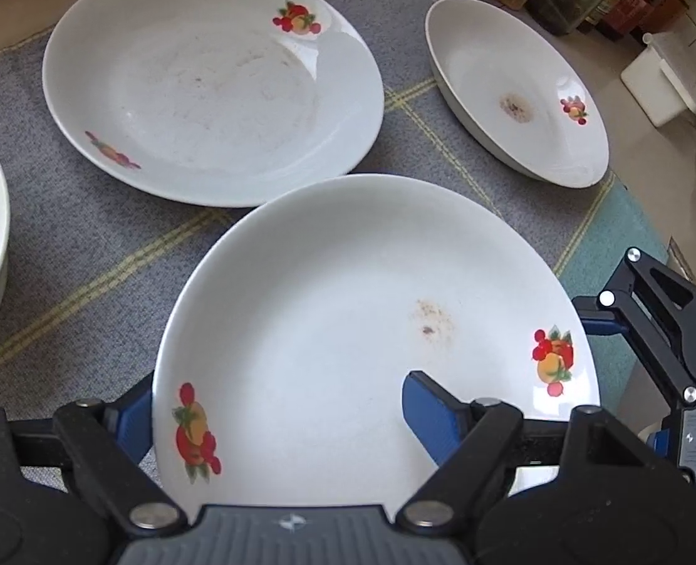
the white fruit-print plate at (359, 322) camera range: 7 inches
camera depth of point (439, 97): 12 inches
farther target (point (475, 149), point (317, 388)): Point (475, 149)
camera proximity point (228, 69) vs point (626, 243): Point (228, 69)
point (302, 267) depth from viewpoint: 6 inches
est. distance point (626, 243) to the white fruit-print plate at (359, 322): 12 inches
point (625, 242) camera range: 14 inches
